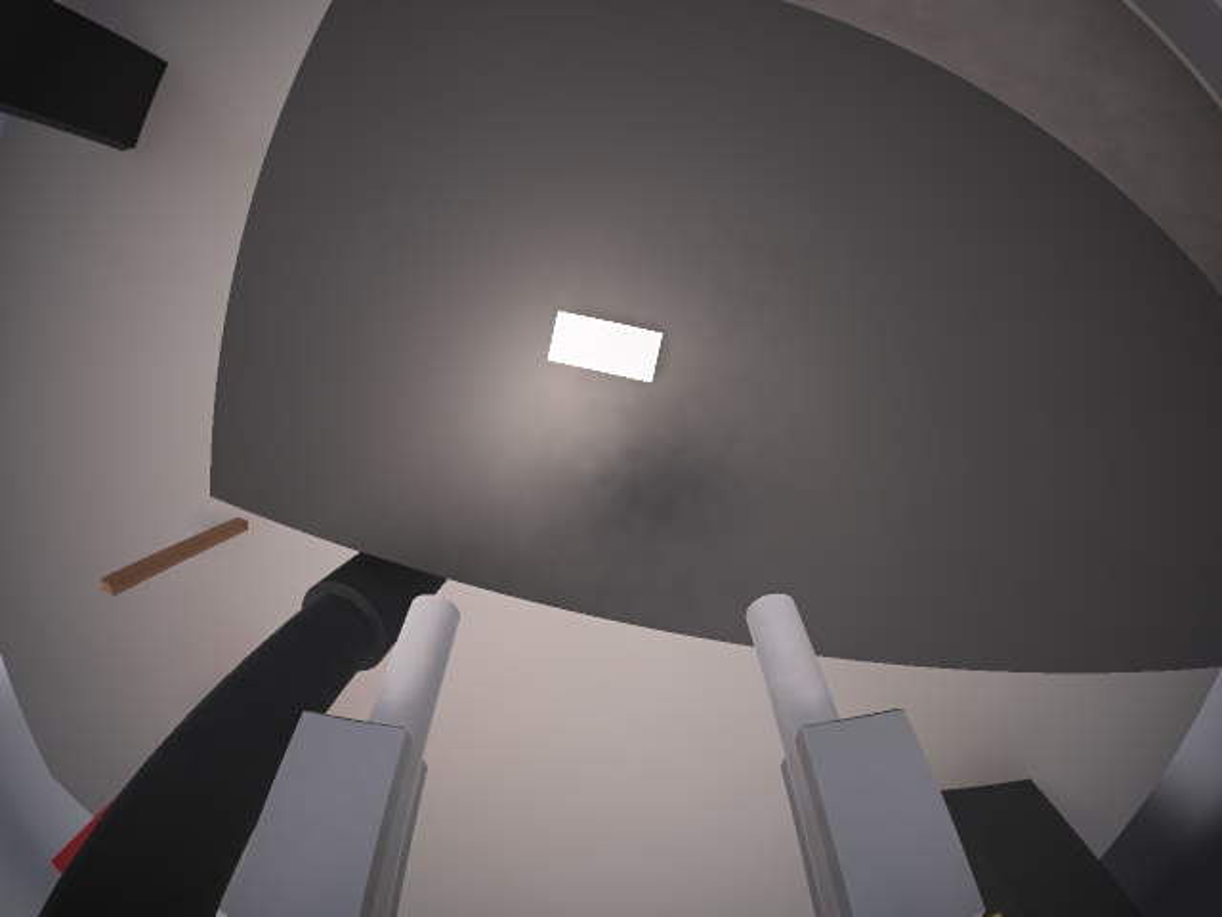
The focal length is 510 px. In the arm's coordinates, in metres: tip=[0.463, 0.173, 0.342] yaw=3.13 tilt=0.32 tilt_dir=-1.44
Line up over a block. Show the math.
Block: at (604, 346)
Where the gripper would land: (618, 448)
Gap right in the picture ≈ -0.009 m
Gap up in the picture ≈ 0.071 m
Picture right, in the arm's axes = (cos(yaw), sin(yaw)) = (cos(3.13), sin(3.13)) = (-1.000, 0.012)
Picture up, in the arm's axes = (-sin(yaw), cos(yaw)) = (-0.012, -1.000)
Move = gap right · picture right + gap up · picture up = -0.009 · (-1.000, 0.012) + 0.071 · (-0.012, -1.000) = (0.008, -0.071) m
Goal = tip + move = (0.463, 0.173) + (0.008, -0.071) = (0.471, 0.102) m
Length of the move = √(0.008² + (-0.071)²) = 0.071 m
Lined up before the move (within 0.02 m)? 0.071 ≥ 0.02, so no
